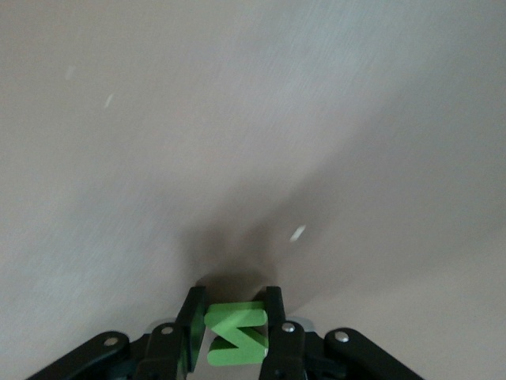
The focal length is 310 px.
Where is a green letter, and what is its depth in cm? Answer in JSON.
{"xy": [235, 334], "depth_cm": 15.2}
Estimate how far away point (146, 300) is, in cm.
15.9
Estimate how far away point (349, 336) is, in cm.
10.7
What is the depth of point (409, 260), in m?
0.16
